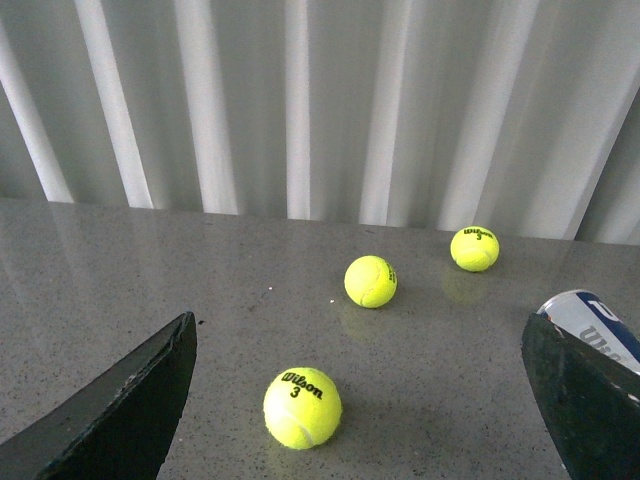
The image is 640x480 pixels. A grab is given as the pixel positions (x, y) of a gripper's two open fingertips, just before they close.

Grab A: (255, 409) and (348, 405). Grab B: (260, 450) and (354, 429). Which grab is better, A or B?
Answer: A

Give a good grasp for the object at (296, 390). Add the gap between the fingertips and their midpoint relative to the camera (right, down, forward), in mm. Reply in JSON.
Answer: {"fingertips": [[252, 409], [352, 413]], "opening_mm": 87, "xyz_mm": [-15, 143, 345]}

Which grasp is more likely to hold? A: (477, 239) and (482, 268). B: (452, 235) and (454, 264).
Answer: A

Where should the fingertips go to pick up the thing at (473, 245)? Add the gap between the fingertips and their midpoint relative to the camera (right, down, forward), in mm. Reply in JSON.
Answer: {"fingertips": [[447, 239], [500, 262]], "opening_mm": 85, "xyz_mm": [228, 7, 593]}

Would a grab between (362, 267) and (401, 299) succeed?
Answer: Yes

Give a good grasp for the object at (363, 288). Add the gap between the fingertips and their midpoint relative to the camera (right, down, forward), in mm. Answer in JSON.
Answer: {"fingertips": [[341, 283], [400, 285]], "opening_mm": 76, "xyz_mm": [65, 50, 510]}

